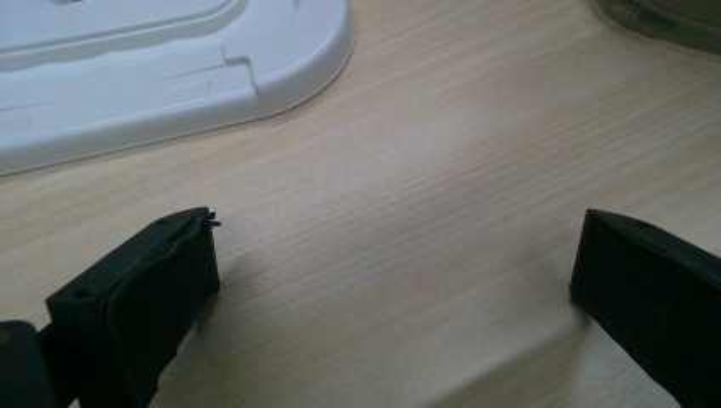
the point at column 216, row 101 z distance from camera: 11 cm
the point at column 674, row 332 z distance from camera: 6 cm
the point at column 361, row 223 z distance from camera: 11 cm
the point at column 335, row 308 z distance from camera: 10 cm
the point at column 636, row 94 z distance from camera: 13 cm
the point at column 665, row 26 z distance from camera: 14 cm
